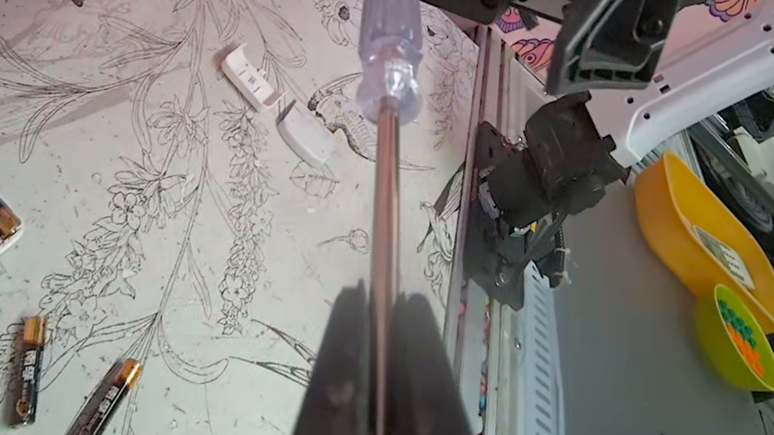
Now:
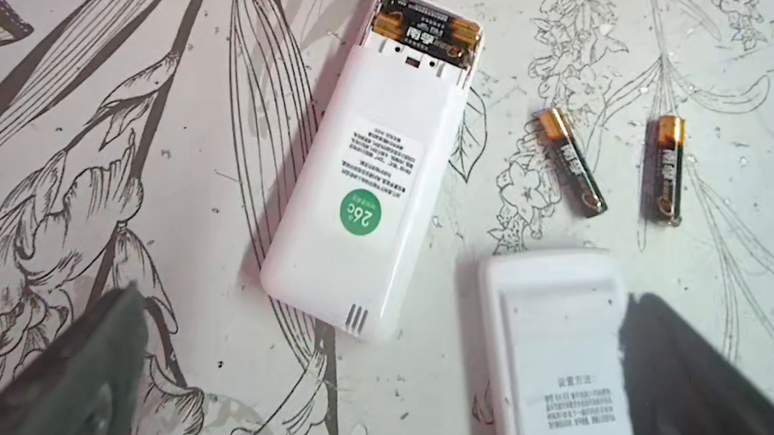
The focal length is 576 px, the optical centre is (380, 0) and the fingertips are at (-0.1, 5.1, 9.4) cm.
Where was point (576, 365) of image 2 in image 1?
out of view
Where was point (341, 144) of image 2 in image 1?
out of view
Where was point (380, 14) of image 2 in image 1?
out of view
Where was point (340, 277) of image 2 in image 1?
out of view
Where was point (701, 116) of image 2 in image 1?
[161, 373]
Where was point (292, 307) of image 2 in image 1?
out of view
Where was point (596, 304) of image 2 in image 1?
out of view
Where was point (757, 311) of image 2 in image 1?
out of view
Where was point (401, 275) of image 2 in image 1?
out of view
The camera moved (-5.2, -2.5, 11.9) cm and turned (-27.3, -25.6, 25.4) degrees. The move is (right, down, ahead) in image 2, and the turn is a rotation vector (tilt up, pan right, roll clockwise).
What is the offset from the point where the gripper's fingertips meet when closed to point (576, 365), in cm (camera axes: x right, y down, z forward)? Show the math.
Same point in image 1: out of view, so can't triangulate
Depth by eye: about 20.5 cm
Right of the camera: about 7.1 cm
Down from the camera: about 12.2 cm
Offset = (right, down, depth) - fingertips = (7.1, 12.2, 20.5) - (-0.1, 5.1, 9.4) = (7.2, 7.1, 11.1) cm
Between the fingers? no
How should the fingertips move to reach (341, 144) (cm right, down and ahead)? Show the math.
Same point in image 1: out of view, so can't triangulate
Depth by eye: about 22.7 cm
Right of the camera: about -1.5 cm
Down from the camera: about 5.3 cm
Offset = (right, down, depth) - fingertips = (-1.5, 5.3, 22.7) - (-0.1, 5.1, 9.4) = (-1.4, 0.2, 13.3) cm
Between the fingers? no
